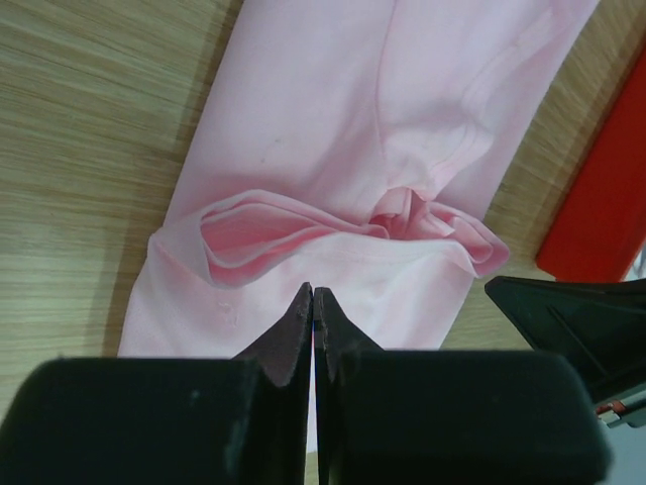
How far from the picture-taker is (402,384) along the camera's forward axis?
0.033 m

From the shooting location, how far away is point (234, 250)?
154 millimetres

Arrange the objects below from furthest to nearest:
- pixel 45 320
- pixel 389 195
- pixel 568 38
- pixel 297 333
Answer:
pixel 568 38 → pixel 389 195 → pixel 45 320 → pixel 297 333

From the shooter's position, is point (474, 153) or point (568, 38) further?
point (568, 38)

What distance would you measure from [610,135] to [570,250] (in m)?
0.112

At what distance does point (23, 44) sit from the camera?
11.3 cm

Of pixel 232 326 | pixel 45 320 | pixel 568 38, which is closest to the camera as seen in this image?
pixel 45 320

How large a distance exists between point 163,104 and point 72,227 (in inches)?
2.15

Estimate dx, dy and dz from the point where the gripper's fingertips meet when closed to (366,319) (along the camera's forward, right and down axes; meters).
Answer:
(0.101, 0.030, 0.029)

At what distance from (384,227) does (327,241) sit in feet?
0.151

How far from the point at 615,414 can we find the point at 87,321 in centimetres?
27.3

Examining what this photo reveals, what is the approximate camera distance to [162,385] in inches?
1.26

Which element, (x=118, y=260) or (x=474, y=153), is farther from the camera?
(x=474, y=153)

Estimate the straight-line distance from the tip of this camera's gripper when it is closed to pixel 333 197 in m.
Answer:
0.057

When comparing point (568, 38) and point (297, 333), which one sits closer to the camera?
point (297, 333)

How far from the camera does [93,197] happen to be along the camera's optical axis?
140 millimetres

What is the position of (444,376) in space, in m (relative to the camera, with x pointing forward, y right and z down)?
(0.033, 0.010, 0.011)

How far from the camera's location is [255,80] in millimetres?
154

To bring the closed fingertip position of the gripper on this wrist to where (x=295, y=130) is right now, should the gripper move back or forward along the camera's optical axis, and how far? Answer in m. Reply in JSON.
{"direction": "forward", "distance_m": 0.023}

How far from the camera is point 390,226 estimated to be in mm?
214

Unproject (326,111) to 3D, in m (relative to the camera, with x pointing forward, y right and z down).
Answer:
(0.177, 0.001, -0.059)

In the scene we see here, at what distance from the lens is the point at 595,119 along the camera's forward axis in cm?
36.1

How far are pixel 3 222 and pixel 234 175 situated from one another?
79 mm

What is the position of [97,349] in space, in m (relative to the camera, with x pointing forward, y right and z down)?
(0.165, -0.095, 0.044)

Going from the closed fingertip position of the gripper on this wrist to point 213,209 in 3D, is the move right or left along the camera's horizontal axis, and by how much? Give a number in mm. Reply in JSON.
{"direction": "left", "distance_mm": 38}

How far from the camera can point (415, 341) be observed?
289 mm

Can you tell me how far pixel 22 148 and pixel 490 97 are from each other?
0.766 ft
